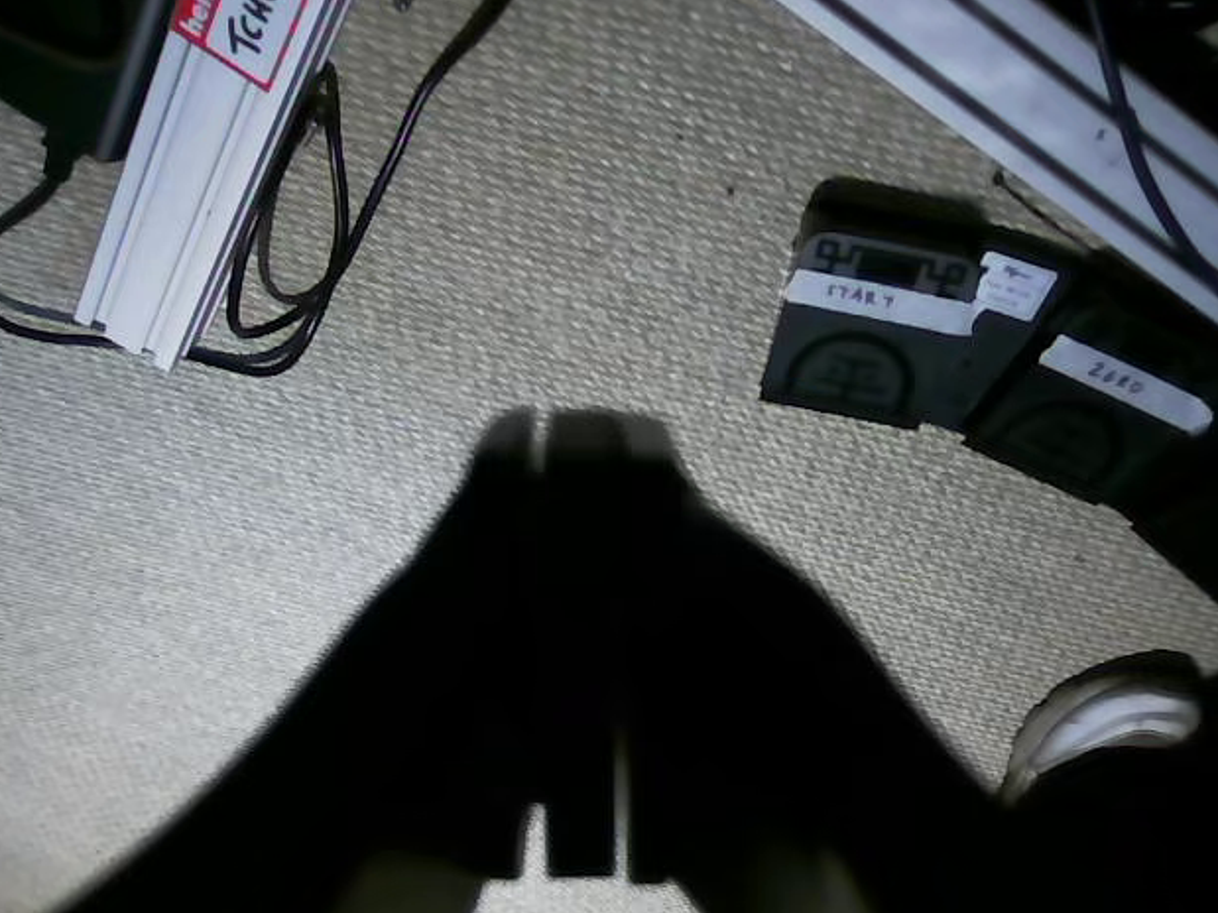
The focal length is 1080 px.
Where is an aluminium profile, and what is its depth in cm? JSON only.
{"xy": [225, 101], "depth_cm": 50.2}
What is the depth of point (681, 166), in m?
0.558
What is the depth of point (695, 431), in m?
0.659
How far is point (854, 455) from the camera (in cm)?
65.7
